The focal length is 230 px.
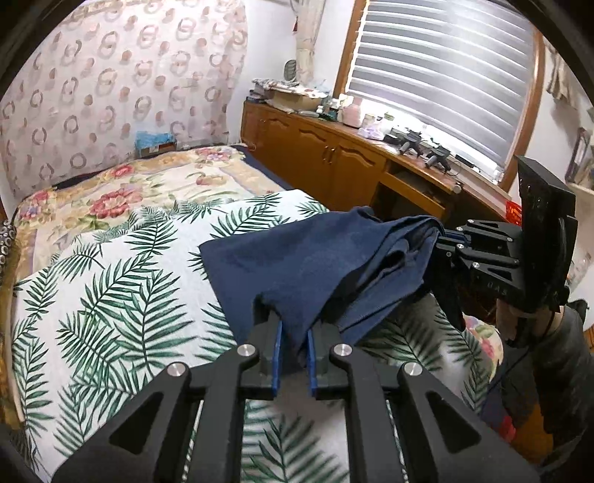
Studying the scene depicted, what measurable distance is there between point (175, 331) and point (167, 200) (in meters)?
0.786

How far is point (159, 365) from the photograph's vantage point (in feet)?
0.545

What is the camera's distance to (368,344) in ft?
0.736

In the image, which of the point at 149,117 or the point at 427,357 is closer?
the point at 427,357

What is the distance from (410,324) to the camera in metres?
0.254

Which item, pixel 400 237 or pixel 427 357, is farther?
pixel 427 357

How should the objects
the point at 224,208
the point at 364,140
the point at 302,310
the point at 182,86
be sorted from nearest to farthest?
the point at 302,310, the point at 224,208, the point at 364,140, the point at 182,86

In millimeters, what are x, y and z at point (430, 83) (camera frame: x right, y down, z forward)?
(952, -1141, 1061)

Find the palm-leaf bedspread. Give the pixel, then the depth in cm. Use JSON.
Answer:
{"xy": [111, 297], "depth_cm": 19.9}

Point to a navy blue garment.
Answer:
(319, 256)

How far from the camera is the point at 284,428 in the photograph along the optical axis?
5.89 inches

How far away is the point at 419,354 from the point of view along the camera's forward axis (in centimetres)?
22.1

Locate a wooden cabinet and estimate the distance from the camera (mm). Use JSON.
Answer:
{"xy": [334, 156], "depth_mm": 1373}

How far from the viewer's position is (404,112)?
1.317 m

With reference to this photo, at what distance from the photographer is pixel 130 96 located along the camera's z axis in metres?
1.121

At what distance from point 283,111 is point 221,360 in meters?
1.843

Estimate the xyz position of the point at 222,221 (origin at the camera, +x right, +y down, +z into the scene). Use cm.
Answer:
(-11.1, -3.9, 33.9)

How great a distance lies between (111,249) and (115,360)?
0.166 metres

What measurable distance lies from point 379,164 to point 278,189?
60.8 centimetres

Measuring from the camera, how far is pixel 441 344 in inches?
9.29
